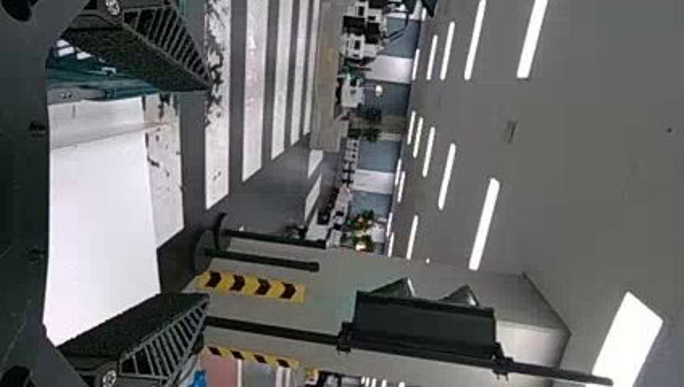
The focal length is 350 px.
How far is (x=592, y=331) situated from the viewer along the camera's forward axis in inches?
86.93

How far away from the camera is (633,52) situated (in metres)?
2.180

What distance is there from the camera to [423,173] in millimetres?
8951

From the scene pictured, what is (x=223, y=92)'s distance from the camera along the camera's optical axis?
261.7 centimetres

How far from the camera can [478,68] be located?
5.513 m

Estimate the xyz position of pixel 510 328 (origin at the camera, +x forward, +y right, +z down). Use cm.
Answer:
(244.6, 118.5, 96.1)

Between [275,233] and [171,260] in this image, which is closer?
[171,260]

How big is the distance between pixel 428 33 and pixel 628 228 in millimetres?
11184

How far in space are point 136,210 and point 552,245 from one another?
3.018 meters

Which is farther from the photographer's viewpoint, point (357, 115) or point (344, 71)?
point (357, 115)

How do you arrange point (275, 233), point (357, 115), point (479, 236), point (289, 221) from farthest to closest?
point (357, 115) > point (289, 221) > point (275, 233) > point (479, 236)

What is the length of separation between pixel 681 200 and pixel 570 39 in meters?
1.816

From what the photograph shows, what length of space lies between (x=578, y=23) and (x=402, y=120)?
40.787 ft

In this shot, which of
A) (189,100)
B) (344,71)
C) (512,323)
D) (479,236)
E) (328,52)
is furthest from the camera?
(344,71)

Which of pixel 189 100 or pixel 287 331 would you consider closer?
pixel 287 331

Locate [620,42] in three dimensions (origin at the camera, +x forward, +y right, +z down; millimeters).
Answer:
(2314, 1856, -998)

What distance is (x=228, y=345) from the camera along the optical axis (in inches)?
107.98

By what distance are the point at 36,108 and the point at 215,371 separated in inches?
140.79

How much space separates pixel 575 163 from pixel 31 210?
3134 millimetres

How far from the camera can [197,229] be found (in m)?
2.513

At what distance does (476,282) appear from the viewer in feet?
9.683

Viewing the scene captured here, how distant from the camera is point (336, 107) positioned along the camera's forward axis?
9405 millimetres

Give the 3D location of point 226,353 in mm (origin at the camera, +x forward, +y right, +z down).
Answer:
(2767, -919, 1292)
